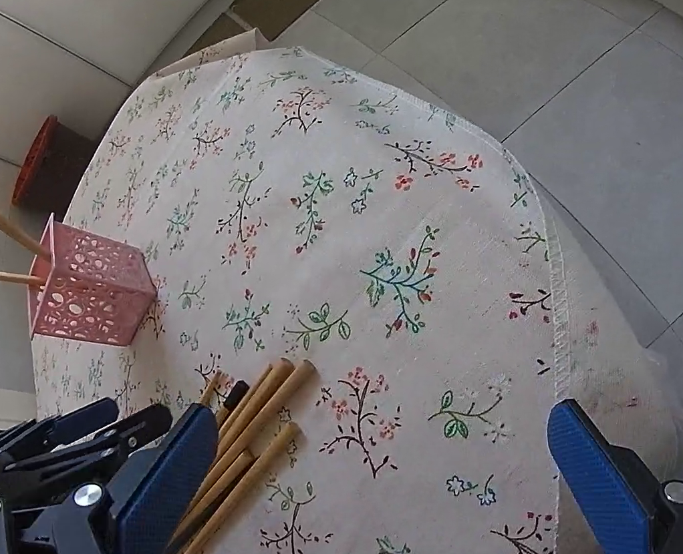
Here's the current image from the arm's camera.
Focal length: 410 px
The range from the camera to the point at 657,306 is 33.0 centimeters.
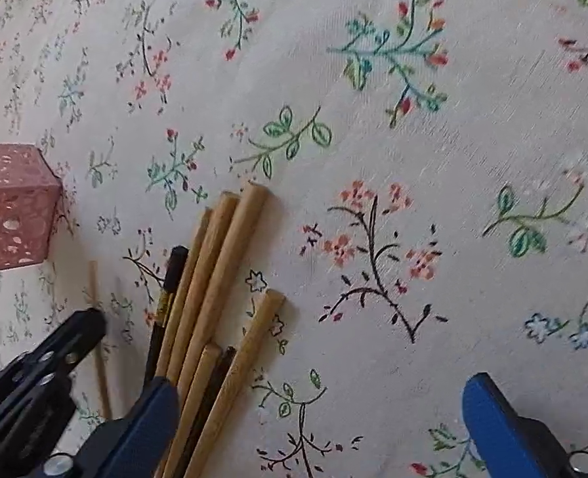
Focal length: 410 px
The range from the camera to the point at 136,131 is 19.6 centimeters.
